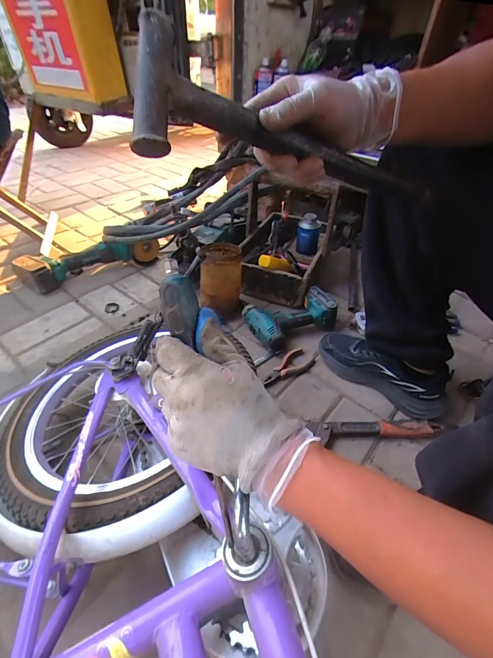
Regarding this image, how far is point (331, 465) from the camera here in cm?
23.7

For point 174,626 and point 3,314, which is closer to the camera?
point 174,626

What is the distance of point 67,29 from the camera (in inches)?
35.58

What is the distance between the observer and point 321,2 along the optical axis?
1.108m

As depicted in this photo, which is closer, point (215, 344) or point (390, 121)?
point (215, 344)

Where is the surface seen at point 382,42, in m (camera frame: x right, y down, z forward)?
(0.503, -1.055, 1.173)

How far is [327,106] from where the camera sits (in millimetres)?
282

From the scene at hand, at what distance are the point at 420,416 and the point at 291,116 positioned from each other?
1.885ft

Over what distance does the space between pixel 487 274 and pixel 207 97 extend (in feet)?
1.591

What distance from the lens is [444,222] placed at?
46.7 centimetres

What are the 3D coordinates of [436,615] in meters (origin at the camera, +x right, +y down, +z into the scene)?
(0.114, 0.172, 0.197)

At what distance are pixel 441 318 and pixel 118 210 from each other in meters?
1.159

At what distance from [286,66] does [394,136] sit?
103.7cm

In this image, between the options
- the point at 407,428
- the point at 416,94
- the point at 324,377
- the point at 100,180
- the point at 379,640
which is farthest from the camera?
the point at 100,180

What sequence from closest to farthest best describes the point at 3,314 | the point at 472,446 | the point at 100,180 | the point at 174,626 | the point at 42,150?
the point at 472,446 < the point at 174,626 < the point at 3,314 < the point at 100,180 < the point at 42,150

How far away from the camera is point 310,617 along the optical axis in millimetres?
307

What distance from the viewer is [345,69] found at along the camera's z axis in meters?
1.128

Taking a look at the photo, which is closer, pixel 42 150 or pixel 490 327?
pixel 490 327

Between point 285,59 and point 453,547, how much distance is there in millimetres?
1381

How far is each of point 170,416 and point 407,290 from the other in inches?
17.75

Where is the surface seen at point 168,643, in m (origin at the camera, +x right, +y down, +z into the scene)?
(-0.063, 0.257, 0.270)

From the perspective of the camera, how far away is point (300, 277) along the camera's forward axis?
2.623 ft

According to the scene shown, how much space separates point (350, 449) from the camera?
58.1cm
